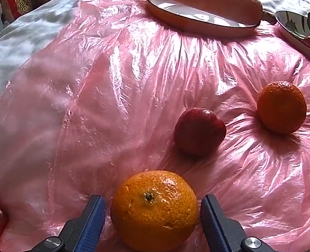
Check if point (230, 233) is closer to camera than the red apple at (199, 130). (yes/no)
yes

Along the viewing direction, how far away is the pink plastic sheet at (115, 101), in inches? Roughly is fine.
about 6 in

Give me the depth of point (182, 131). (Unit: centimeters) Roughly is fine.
about 14 cm

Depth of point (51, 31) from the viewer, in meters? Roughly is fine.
about 0.22 m

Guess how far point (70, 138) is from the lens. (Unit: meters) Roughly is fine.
about 0.13 m

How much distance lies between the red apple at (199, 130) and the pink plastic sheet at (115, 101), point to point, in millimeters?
about 61 mm

